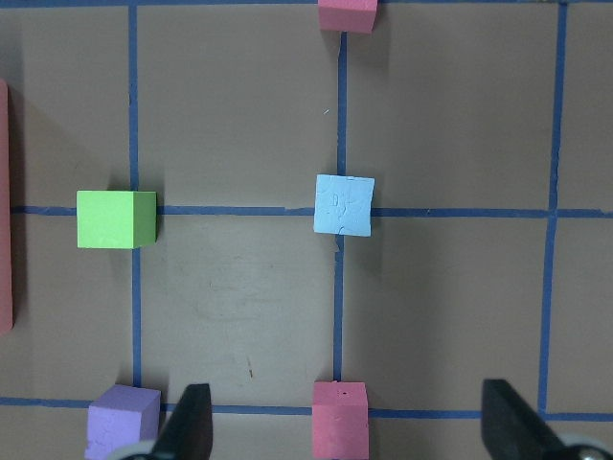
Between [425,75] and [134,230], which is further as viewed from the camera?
[425,75]

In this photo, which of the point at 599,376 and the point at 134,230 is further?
the point at 599,376

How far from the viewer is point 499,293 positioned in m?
0.514

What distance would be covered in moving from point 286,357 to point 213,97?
1.038 ft

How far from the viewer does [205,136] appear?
20.23 inches

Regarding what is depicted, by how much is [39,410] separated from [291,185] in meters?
0.416

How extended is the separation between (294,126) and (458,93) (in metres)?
0.188

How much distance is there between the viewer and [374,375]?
526mm

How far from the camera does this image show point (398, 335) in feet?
1.713

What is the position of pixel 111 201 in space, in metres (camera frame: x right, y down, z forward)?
(-0.205, -0.031, 0.462)

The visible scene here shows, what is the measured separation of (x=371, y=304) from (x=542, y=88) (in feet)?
1.018

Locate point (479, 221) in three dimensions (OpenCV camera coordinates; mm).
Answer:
(195, -11, 509)

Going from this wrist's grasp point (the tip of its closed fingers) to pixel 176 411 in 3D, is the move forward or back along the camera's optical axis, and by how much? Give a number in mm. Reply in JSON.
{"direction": "back", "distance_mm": 34}

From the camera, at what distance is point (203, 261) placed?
524mm

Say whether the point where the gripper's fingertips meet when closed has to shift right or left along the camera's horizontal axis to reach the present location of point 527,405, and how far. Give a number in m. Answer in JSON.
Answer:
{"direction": "right", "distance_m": 0.049}

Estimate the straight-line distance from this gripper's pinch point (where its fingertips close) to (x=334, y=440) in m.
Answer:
0.359

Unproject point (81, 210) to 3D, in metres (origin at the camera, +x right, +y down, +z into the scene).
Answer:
(-0.237, -0.022, 0.463)

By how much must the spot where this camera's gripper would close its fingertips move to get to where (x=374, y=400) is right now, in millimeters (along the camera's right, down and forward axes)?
(66, 143, 368)

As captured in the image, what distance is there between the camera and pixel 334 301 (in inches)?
20.55

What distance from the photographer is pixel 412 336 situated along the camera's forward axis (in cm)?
52.2

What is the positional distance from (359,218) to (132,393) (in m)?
0.335

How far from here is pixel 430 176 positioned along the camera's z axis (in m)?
0.508

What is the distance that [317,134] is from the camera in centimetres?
50.9

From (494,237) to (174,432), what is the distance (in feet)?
1.536
